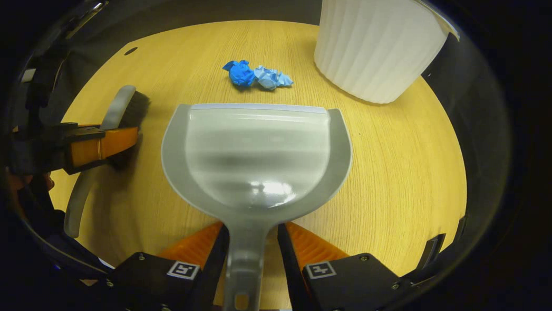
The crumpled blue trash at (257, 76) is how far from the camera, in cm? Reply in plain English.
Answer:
It's roughly 20 cm from the lens.
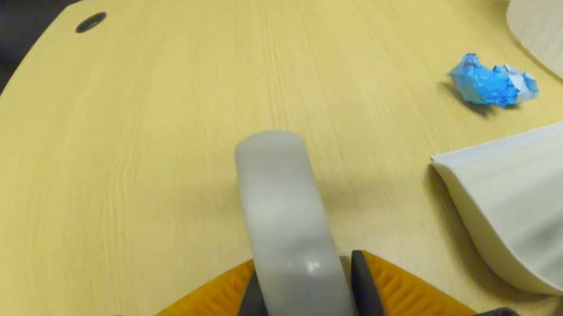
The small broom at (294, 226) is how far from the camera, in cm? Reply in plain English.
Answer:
It's roughly 12 cm from the lens.
